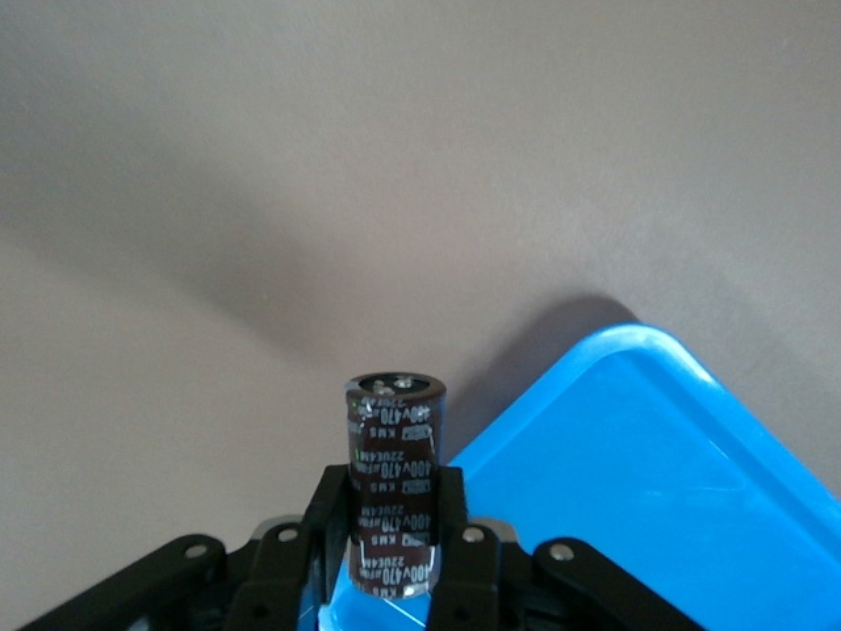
Okay, and how long is the electrolytic capacitor?
Answer:
6 cm
Determine whether the electrolytic capacitor is narrower than 5 cm.
Answer:
yep
What distance separates the electrolytic capacitor from the camera?
Answer:
14 cm
